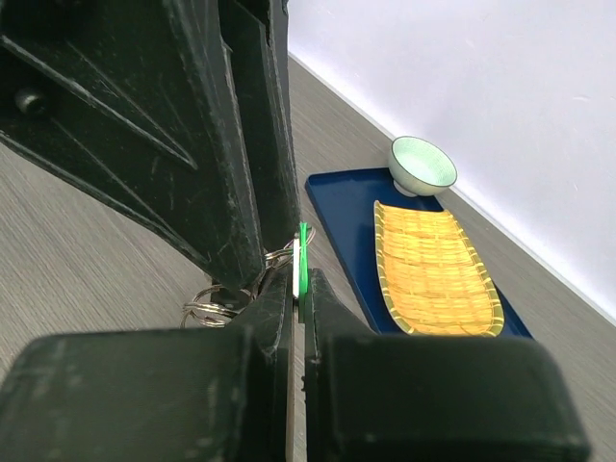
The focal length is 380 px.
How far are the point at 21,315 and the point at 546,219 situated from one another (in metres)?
0.712

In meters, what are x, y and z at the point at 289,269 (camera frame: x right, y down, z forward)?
(-0.007, 0.014, 0.134)

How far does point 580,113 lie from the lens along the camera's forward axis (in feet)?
1.685

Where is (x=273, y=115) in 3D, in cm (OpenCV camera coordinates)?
(-1.1, -3.5, 11.6)

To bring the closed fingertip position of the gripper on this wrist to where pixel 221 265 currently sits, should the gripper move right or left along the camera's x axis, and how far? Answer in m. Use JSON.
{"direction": "left", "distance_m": 0.022}

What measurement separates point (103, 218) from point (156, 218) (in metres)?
0.384

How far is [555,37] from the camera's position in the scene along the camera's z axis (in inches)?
19.43

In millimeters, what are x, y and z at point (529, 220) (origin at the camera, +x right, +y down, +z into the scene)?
(369, -16, 627)

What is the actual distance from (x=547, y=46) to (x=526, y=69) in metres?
0.036

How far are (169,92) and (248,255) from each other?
0.045 m

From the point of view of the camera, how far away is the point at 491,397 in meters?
0.031

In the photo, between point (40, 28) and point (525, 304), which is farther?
point (525, 304)

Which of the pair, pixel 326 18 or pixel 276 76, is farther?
pixel 326 18

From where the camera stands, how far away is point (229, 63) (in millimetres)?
90

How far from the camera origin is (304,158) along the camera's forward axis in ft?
1.949

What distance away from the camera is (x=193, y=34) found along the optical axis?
0.077 m

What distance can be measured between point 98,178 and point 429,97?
0.643 metres

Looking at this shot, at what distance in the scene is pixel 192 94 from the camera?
8.6 centimetres

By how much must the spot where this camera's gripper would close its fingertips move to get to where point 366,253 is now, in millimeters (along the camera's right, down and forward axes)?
(80, 13, 366)

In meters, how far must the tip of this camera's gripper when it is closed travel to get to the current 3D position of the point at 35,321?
0.334

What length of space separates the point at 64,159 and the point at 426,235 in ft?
1.653

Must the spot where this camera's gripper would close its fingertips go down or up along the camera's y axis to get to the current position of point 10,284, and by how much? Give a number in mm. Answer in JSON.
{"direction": "down", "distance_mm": 35}

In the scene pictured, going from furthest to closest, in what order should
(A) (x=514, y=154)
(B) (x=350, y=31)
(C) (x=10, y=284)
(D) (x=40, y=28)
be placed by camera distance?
(B) (x=350, y=31)
(A) (x=514, y=154)
(C) (x=10, y=284)
(D) (x=40, y=28)

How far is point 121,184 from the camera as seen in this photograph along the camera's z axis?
0.102 m

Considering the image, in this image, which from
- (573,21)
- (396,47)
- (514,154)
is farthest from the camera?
(396,47)

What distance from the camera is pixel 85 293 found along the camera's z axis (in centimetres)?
38.0

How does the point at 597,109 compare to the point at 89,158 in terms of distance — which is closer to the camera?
the point at 89,158
